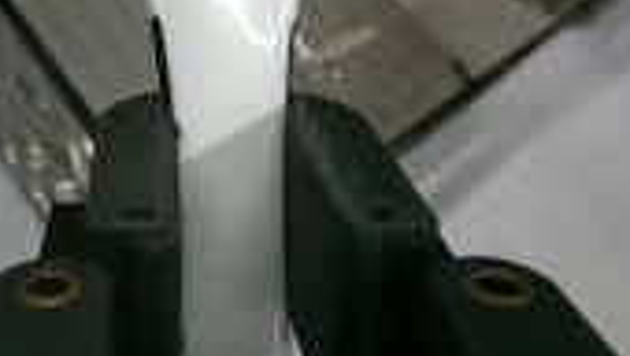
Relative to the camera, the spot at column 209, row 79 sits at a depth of 9.0 cm.
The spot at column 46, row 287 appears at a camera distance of 6.9 cm.
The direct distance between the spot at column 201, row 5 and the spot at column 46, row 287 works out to 3.6 cm.
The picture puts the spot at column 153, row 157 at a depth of 8.6 cm.
